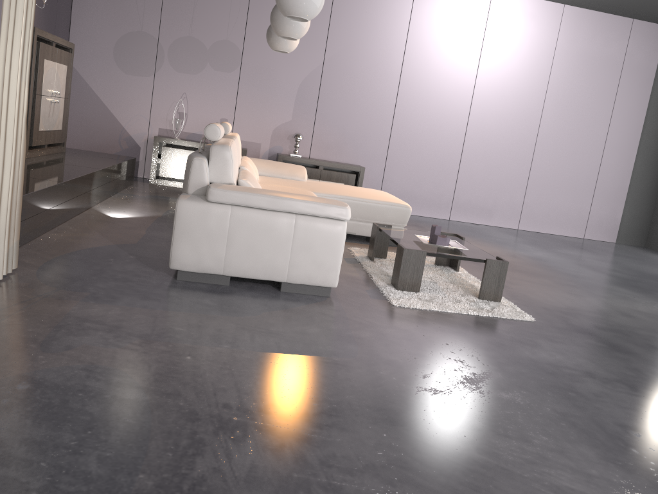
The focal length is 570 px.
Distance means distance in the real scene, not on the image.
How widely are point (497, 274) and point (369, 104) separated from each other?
13.5 feet

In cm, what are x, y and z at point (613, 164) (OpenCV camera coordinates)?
(394, -75, 787)

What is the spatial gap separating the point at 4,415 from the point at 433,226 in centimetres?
288

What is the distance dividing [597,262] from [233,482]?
5577 mm

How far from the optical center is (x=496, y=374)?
2457 mm

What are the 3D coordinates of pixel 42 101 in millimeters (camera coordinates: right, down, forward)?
(-2485, -1012, 4930)

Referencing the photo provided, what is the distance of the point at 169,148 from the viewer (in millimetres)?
6609

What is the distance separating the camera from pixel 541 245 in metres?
6.67

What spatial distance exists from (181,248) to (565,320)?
92.2 inches

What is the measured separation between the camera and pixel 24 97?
2.65 metres

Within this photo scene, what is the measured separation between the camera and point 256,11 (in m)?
6.88

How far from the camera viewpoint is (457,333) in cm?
293

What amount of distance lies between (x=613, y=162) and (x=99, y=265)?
710 cm

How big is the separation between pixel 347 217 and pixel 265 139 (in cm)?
425

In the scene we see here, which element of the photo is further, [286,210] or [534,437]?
[286,210]

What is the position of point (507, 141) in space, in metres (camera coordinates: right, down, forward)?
(2.38, -1.03, 7.59)

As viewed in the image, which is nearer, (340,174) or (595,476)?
(595,476)

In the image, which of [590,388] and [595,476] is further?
[590,388]

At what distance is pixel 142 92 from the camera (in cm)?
686

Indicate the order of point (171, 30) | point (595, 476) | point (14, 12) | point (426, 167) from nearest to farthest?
point (595, 476)
point (14, 12)
point (171, 30)
point (426, 167)

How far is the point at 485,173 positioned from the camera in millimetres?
7632

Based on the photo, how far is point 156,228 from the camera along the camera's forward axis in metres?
4.29

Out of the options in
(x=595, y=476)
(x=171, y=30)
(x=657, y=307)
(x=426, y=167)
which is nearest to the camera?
(x=595, y=476)
